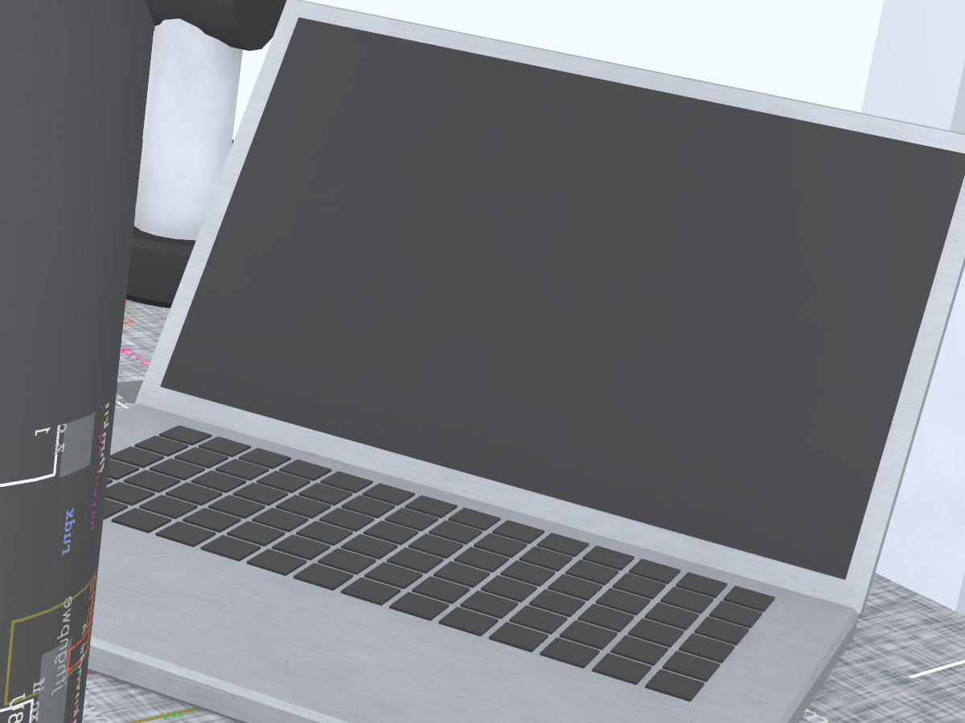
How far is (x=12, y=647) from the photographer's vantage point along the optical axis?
40.8 centimetres

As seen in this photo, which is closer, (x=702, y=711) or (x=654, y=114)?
(x=702, y=711)

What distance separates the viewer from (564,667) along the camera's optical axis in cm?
67.3

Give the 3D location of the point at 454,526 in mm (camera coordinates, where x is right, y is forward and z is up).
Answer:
(-11, 782, -65)

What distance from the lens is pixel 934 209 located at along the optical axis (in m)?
0.80

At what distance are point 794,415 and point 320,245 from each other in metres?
0.22

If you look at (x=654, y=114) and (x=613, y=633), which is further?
(x=654, y=114)

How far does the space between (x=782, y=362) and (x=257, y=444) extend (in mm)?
222

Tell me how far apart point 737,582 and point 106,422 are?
0.40 m

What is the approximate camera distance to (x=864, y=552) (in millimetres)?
770

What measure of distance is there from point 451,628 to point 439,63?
0.29 metres

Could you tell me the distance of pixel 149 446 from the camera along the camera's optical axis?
81.8 cm

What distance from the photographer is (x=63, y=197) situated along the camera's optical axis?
15.11 inches

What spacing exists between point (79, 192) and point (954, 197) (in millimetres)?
494

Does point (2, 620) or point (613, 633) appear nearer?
point (2, 620)

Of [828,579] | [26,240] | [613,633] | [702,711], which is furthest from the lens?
[828,579]

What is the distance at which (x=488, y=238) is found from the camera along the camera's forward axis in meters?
0.85

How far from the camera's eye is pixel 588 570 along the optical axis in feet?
2.49

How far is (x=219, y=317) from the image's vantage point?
2.865ft

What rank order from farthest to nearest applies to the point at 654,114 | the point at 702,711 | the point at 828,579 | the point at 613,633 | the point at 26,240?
the point at 654,114 > the point at 828,579 > the point at 613,633 > the point at 702,711 > the point at 26,240

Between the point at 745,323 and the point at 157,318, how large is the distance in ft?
1.20

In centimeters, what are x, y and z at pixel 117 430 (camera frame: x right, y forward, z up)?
(-15.2, 83.4, -2.9)

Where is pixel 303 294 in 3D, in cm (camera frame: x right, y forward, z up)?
(-7.7, 86.6, 2.9)
